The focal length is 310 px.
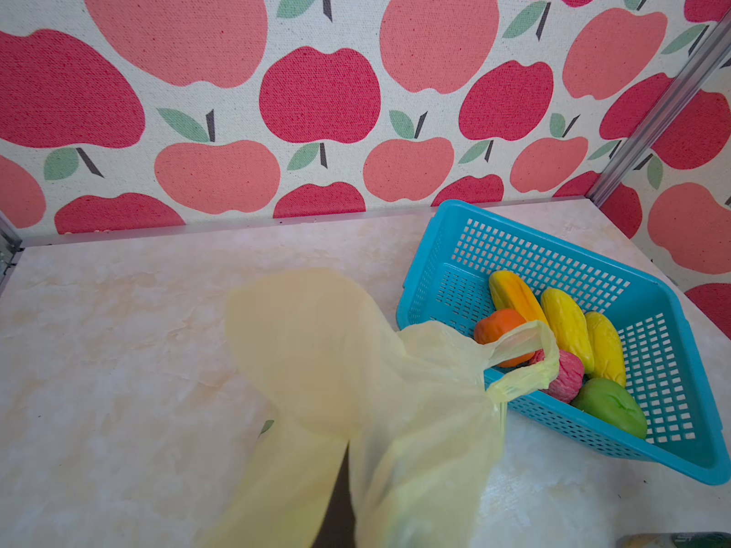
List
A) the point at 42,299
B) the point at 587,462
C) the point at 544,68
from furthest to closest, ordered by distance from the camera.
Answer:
the point at 544,68 > the point at 42,299 > the point at 587,462

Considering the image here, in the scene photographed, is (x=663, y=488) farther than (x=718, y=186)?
No

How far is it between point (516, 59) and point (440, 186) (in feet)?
0.770

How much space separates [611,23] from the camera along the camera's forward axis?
0.493 m

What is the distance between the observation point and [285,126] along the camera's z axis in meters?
0.478

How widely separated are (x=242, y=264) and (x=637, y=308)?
61.1 cm

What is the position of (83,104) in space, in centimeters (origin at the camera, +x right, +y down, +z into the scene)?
(-36.1, -20.3, 39.0)

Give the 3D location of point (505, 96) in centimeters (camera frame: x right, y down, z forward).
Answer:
(25.0, -29.7, 54.2)

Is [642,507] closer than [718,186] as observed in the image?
Yes

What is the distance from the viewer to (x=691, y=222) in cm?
62.2

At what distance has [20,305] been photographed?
409 millimetres

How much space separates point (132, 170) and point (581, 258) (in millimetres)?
695

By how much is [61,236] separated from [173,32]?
37.0 centimetres

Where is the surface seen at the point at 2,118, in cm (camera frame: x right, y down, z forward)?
(-45.1, -18.0, 37.8)

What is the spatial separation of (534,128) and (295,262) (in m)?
0.531

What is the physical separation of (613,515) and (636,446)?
116mm

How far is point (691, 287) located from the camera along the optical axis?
0.637 m

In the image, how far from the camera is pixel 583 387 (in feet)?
1.250

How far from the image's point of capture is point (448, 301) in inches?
19.96

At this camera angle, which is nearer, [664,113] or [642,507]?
[642,507]

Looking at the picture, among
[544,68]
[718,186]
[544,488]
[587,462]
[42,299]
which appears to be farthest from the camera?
[718,186]

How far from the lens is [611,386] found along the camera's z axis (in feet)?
1.210

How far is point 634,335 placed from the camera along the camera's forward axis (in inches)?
17.78
